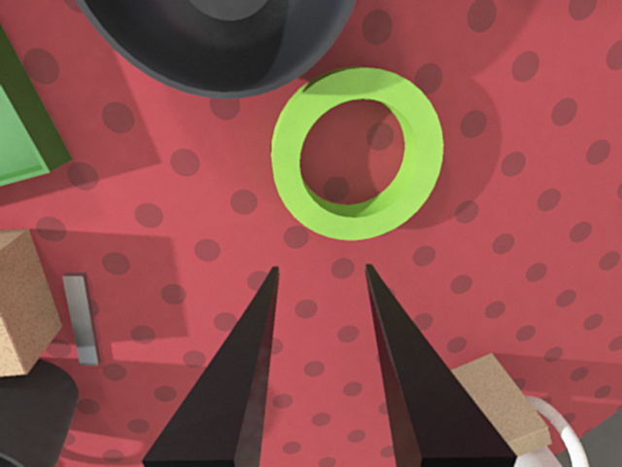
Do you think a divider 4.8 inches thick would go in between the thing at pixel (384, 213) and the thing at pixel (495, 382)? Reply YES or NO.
YES

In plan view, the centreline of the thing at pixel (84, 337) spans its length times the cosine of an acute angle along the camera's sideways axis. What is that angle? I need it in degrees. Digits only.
84

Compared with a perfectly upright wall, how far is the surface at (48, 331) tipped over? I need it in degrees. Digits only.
0

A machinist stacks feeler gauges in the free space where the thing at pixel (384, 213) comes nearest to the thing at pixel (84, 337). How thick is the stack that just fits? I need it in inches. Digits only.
6.1

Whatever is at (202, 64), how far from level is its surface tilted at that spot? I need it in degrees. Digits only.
50

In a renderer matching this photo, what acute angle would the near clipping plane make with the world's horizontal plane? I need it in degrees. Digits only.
26

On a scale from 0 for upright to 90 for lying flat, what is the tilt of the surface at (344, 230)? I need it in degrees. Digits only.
90

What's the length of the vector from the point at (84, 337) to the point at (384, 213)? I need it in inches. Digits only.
9.6

